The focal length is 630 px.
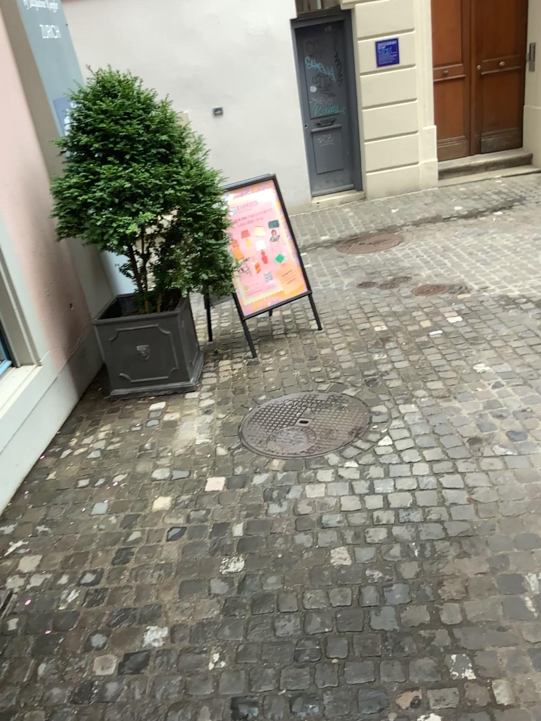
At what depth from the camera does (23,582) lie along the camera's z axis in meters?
2.55

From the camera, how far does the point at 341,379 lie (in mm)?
3789

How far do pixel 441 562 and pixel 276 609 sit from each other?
2.09 feet

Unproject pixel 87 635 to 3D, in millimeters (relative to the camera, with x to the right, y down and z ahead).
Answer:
(-662, 1000, 2273)

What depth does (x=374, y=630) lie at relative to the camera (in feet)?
6.95

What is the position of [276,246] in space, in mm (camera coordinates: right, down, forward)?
(44, -804, 4425)

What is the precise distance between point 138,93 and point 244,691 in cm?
307

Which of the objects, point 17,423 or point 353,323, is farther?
point 353,323

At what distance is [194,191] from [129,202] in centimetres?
40

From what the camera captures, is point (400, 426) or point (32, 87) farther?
point (32, 87)

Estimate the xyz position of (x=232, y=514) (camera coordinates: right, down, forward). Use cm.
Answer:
(-17, 68, 276)

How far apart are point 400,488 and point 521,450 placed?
60 cm

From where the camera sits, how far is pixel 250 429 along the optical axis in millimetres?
3406

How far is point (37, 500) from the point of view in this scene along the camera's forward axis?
308 cm

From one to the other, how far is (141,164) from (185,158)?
27 centimetres

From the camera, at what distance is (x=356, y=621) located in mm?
2162

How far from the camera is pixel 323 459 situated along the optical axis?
3.04 m

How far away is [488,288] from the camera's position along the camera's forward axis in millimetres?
4851

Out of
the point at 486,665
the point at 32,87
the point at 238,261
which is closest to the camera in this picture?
the point at 486,665

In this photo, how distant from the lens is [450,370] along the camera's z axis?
12.0 feet

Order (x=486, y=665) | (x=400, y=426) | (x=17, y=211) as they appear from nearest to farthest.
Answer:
(x=486, y=665)
(x=400, y=426)
(x=17, y=211)

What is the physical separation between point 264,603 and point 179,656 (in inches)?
13.8
